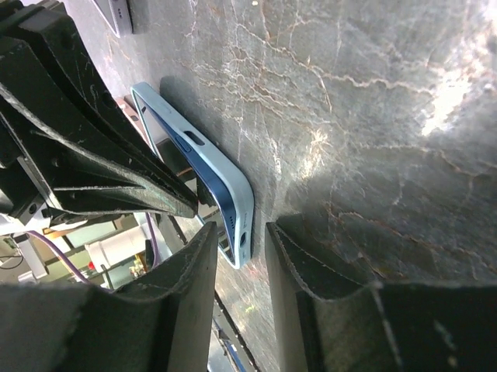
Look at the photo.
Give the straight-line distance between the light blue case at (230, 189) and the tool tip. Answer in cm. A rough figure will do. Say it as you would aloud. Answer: two centimetres
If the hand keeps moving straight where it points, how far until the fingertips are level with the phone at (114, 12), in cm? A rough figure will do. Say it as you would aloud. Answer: fifteen centimetres
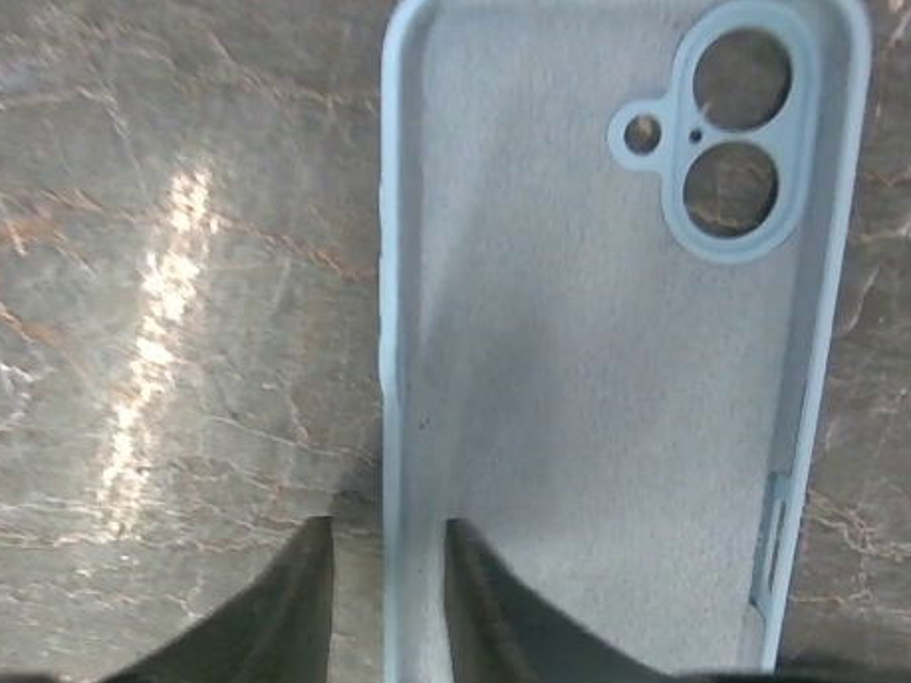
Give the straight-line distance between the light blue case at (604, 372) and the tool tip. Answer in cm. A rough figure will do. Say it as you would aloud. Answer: five centimetres
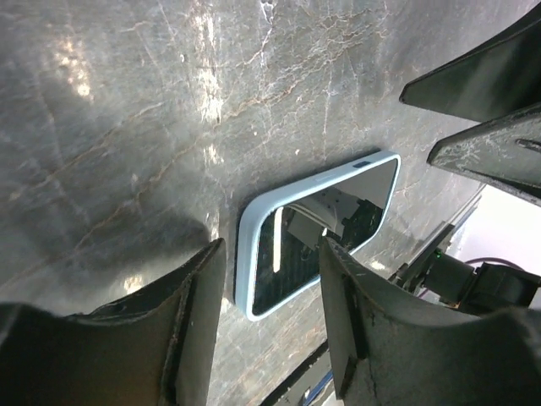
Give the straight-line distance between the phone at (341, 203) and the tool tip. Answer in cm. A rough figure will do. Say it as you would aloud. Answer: seven centimetres
